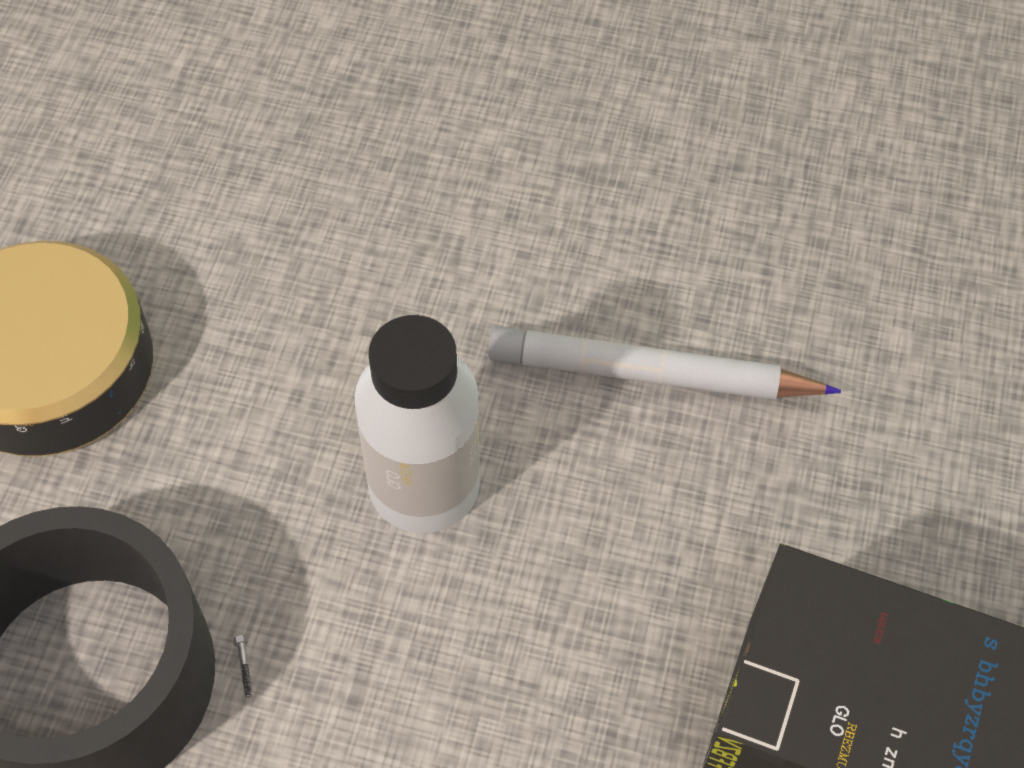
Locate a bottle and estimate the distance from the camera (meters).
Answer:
(418, 426), 0.538 meters

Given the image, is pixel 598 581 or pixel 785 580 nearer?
pixel 785 580

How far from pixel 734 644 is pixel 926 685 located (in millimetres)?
97

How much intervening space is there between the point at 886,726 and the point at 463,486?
0.587ft

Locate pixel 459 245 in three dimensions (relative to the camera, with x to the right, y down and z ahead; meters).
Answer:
(-0.023, -0.060, 0.672)

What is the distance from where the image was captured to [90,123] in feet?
2.307

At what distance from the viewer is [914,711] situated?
1.625 ft

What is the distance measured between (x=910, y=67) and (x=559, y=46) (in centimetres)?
16.4

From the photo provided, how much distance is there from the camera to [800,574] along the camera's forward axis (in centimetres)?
51.8

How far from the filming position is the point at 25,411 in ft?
1.936

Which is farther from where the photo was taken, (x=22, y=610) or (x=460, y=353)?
(x=460, y=353)

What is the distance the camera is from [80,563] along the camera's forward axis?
578 millimetres

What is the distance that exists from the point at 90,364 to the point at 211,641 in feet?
0.385

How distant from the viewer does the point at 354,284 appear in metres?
0.661

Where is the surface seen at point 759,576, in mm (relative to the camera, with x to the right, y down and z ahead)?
(95, 74, 597)

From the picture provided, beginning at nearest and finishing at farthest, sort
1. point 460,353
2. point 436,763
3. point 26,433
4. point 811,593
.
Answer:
1. point 811,593
2. point 436,763
3. point 26,433
4. point 460,353

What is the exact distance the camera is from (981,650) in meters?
0.506

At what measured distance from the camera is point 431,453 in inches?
21.56
